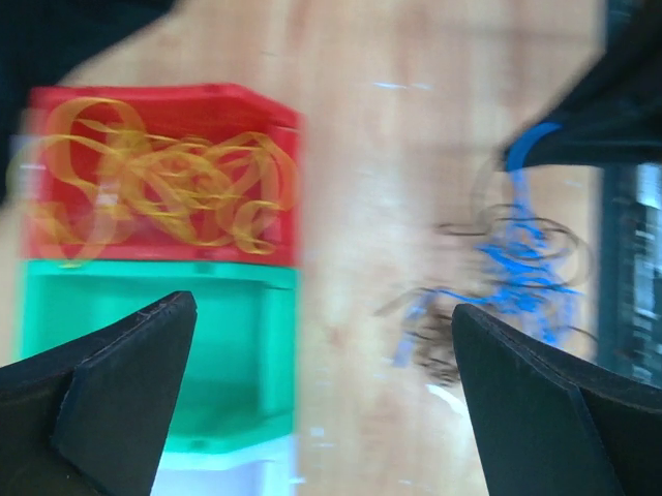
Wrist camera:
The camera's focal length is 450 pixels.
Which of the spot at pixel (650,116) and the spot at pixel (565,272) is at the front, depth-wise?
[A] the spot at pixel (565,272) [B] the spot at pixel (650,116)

B

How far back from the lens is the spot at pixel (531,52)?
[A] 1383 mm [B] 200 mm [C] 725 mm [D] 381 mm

D

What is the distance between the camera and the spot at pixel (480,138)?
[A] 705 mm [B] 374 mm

B

